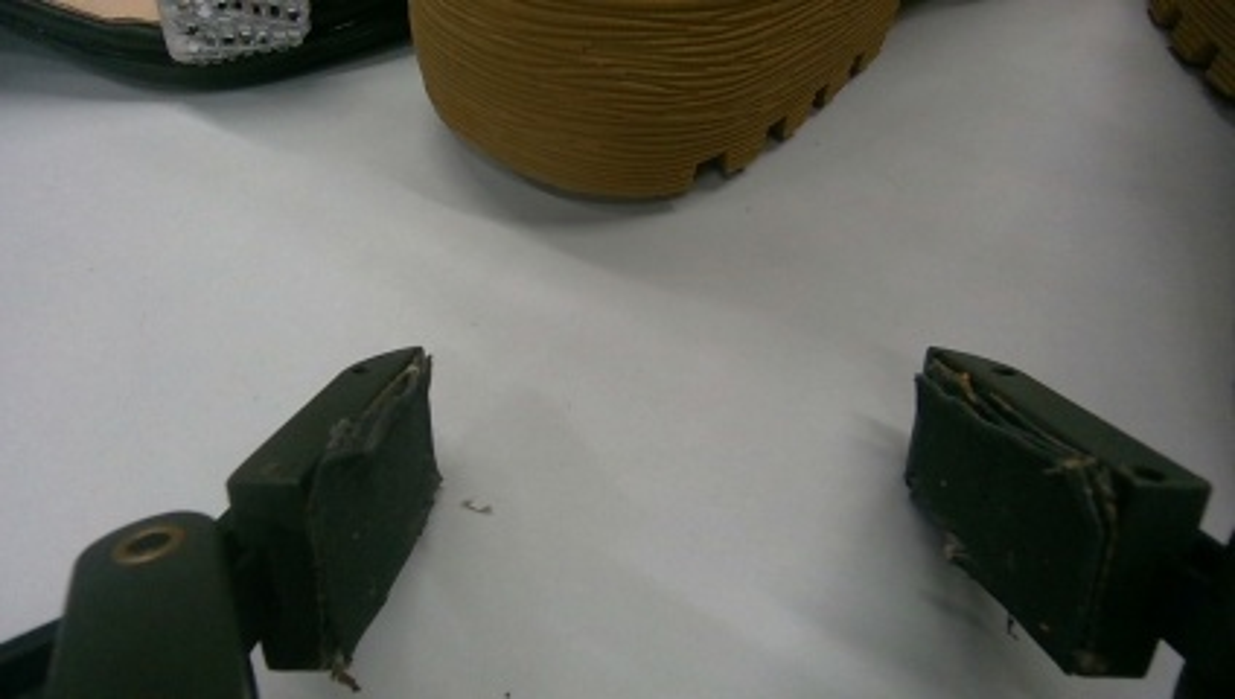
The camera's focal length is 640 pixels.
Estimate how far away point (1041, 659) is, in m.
0.083
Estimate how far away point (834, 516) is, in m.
0.101
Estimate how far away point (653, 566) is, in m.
0.097
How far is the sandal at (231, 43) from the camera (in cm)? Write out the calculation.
Physical size ~ 8.9 cm
Opposite edges: (45, 43), (397, 43)
Size in pixels = 397 - 45 = 352 px
Depth = focal length * physical size / size in pixels = 640 * 8.9 / 352 = 16.2 cm
